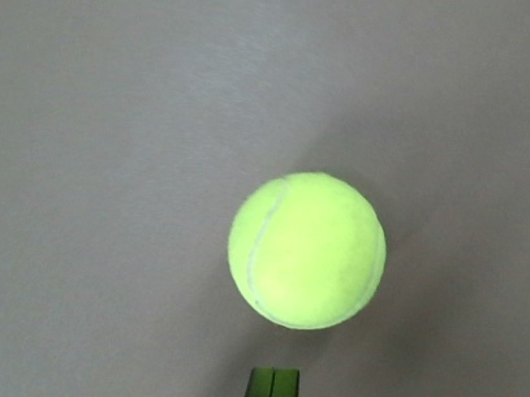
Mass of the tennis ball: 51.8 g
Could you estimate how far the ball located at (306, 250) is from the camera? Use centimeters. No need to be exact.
17 centimetres.

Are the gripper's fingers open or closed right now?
They look closed.

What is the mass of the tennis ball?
51.8 g

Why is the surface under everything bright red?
It isn't red; it's grey.

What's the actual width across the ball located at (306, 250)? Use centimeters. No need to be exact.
About 6 centimetres, judging by the image.

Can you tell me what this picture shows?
A bright yellow-green tennis ball rests on a plain grey surface, with the green tips of a gripper at the bottom edge.

